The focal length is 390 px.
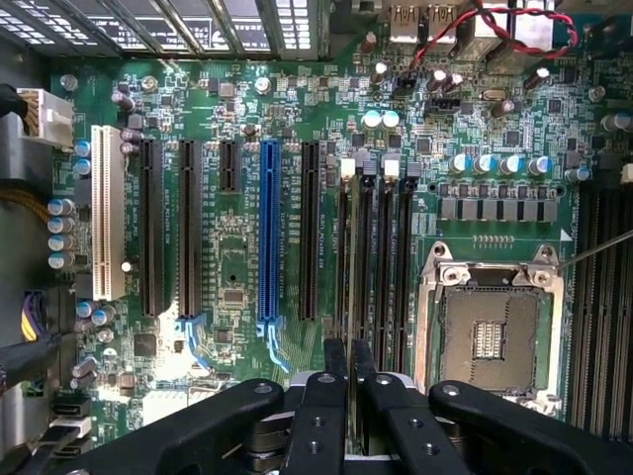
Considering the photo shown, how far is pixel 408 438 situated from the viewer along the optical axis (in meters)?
0.079

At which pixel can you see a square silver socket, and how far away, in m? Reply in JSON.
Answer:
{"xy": [489, 332], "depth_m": 0.205}

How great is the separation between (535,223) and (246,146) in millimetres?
156

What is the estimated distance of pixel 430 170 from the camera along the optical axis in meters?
0.202

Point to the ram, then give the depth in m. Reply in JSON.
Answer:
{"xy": [348, 298], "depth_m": 0.204}

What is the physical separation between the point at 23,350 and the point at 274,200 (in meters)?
0.120

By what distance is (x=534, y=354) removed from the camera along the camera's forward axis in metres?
0.205

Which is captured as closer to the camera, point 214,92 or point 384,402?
point 384,402

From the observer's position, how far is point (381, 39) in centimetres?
19.7

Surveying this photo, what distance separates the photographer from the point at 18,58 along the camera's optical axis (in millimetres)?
189

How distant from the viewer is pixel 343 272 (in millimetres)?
204

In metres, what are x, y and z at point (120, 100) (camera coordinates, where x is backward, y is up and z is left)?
(-0.190, 0.070, 0.096)

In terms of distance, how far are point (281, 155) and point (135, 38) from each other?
8.9cm

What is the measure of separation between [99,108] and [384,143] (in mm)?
150

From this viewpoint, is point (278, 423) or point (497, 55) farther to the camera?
point (497, 55)

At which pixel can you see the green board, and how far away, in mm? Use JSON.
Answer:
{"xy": [237, 109], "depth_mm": 201}

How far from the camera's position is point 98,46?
0.188 meters

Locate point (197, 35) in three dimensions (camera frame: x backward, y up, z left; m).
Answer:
(-0.200, 0.107, 0.061)

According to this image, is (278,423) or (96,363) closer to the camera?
(278,423)

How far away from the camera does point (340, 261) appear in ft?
0.670
